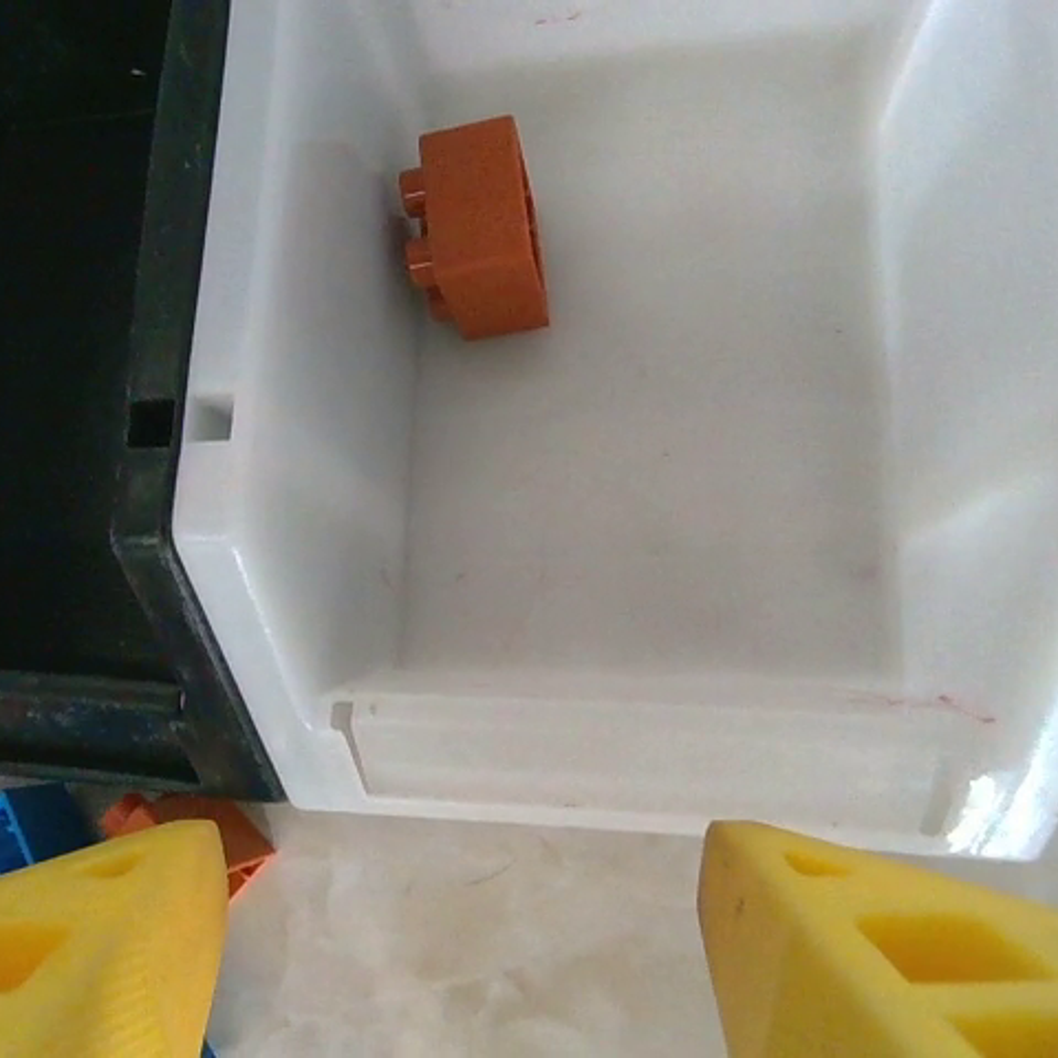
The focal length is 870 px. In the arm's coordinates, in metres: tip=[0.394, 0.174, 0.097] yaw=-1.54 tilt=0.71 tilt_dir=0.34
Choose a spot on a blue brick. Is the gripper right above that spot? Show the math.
Blue brick: pixel (29, 825)
Spot straight below the gripper: (540, 821)
Gap right in the picture: about -0.109 m
Gap up in the picture: about -0.005 m
Picture right, in the arm's axes = (cos(yaw), sin(yaw)) = (cos(-1.54), sin(-1.54)) = (0.031, -1.000)
Picture up, in the arm's axes = (-sin(yaw), cos(yaw)) = (1.000, 0.031)
Move = gap right * picture right + gap up * picture up = -0.109 * (0.031, -1.000) + (-0.005) * (1.000, 0.031) = (-0.008, 0.109) m
Goal = tip + move = (0.394, 0.174) + (-0.008, 0.109) = (0.386, 0.283) m
Distance to move = sqrt((-0.008)^2 + 0.109^2) = 0.109 m
Lined up (within 0.02 m)? 0.109 >= 0.02, so no
